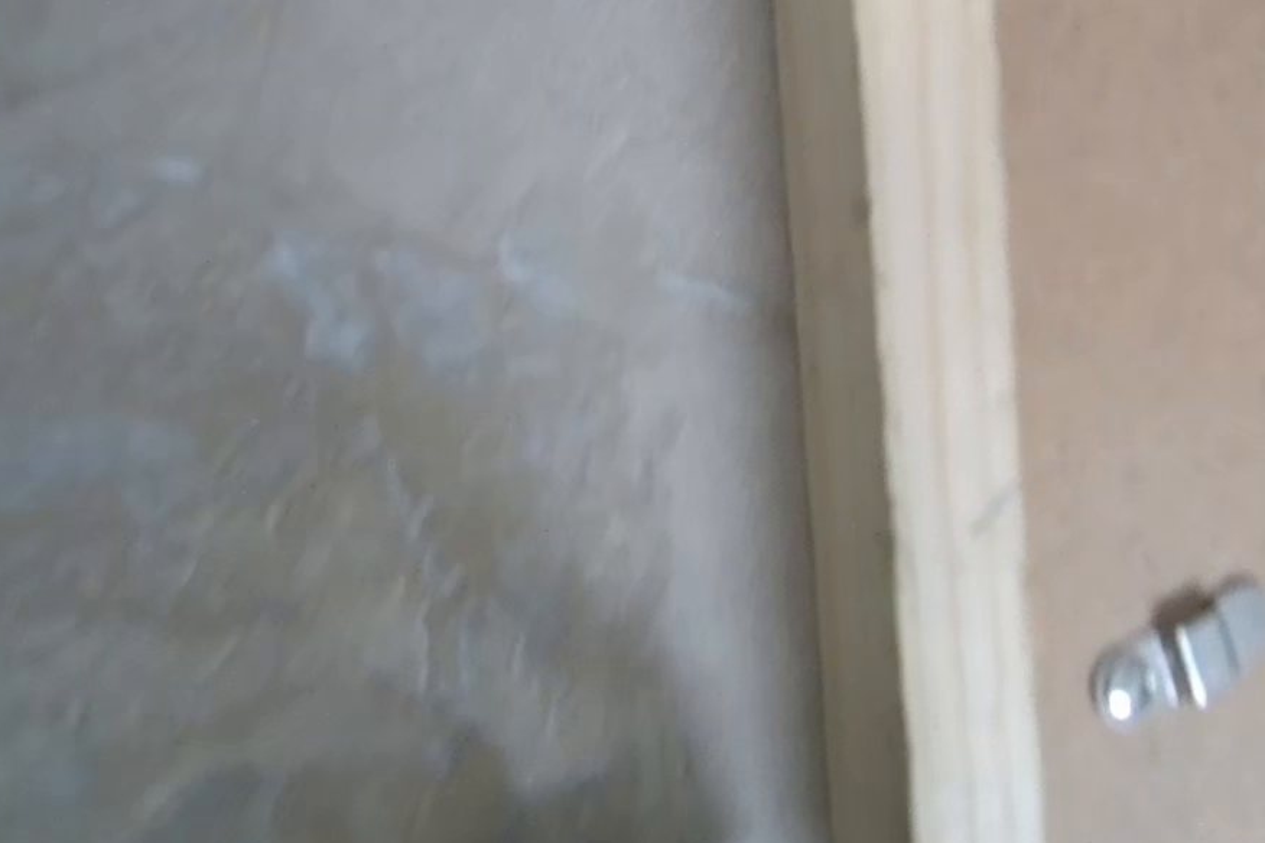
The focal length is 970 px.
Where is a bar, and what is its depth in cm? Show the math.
Position in the image: (926, 287)
Edge pixels: (803, 407), (1016, 394)
Size in pixels = √((1016 − 803)² + (407 − 394)²) = 213 px
Real size ≈ 2.2 cm
Depth = focal length × real size ÷ size in pixels = 970 × 2.2 ÷ 213 = 10.0 cm
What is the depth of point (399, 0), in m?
0.099
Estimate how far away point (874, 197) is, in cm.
9.5
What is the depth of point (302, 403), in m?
0.098
